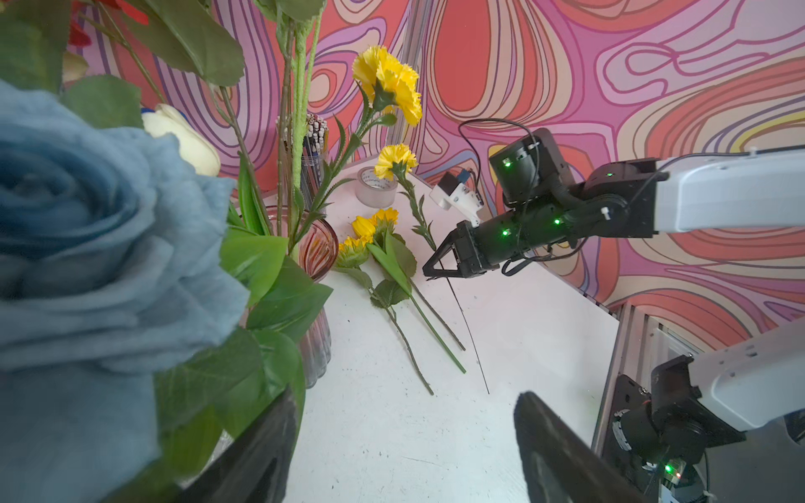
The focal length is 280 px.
Taking leftward in the camera view as positive, is the sideways position of the vase minus that of the gripper negative or positive? -> Positive.
Is the vase inside a full-height crop that spans from the image's left edge to the gripper? -> Yes.
